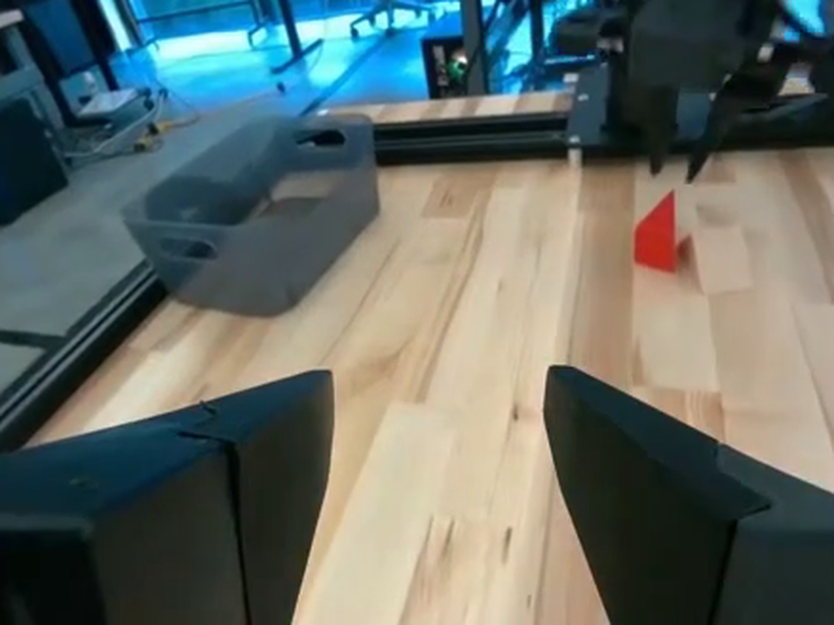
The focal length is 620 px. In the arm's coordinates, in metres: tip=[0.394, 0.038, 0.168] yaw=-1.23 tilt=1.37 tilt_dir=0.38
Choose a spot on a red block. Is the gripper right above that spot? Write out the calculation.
Red block: at (654, 228)
Spot straight below the gripper: below the image
Error right in the image ≈ 0.151 m
Error up in the image ≈ 0.289 m
Image right, in the arm's axes = (cos(yaw), sin(yaw)) = (cos(-1.23), sin(-1.23)) = (0.334, -0.942)
Image up, in the arm's axes = (-sin(yaw), cos(yaw)) = (0.942, 0.334)
Move = error right × image right + error up × image up = 0.151 × (0.334, -0.942) + 0.289 × (0.942, 0.334) = (0.323, -0.046) m
Target = tip + move = (0.394, 0.038) + (0.323, -0.046) = (0.717, -0.008) m
Length of the move = √(0.323² + (-0.046)²) = 0.326 m
Lined up (within 0.02 m)? 0.326 ≥ 0.02, so no
